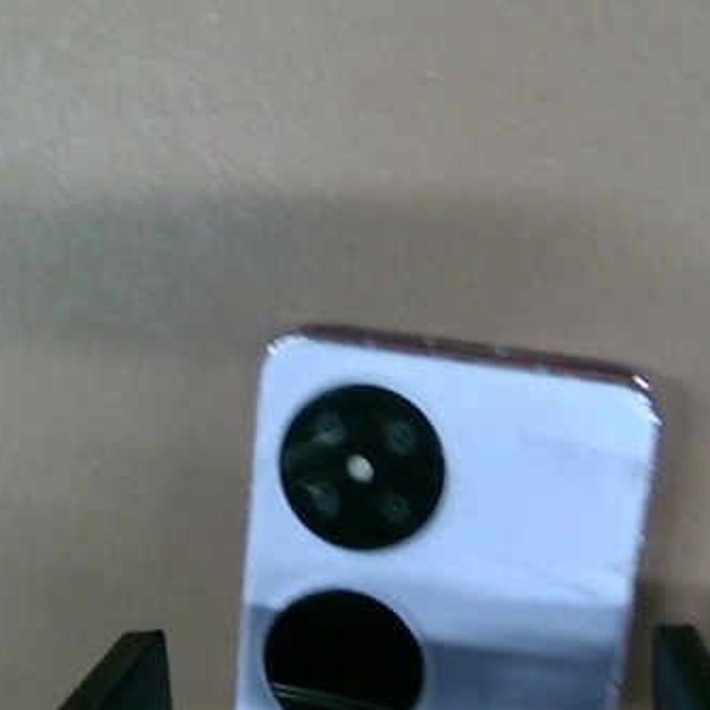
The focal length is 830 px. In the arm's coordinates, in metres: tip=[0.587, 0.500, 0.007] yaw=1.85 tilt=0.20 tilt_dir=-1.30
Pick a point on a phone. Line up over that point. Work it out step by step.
Phone: pixel (451, 564)
Going straight down, the gripper lands at: (412, 642)
Offset right in the picture ≈ 0.010 m
Offset up in the picture ≈ 0.021 m
Picture right, in the arm's axes = (cos(yaw), sin(yaw)) = (cos(1.85), sin(1.85)) = (-0.276, 0.961)
Picture up, in the arm's axes = (-sin(yaw), cos(yaw)) = (-0.961, -0.276)
Move = offset right × picture right + offset up × picture up = 0.010 × (-0.276, 0.961) + 0.021 × (-0.961, -0.276) = (-0.023, 0.004) m
New position = tip + move = (0.587, 0.500) + (-0.023, 0.004) = (0.564, 0.504) m
Length of the move = √((-0.023)² + 0.004²) = 0.023 m
Lined up before moving (within 0.02 m)? 0.023 ≥ 0.02, so no
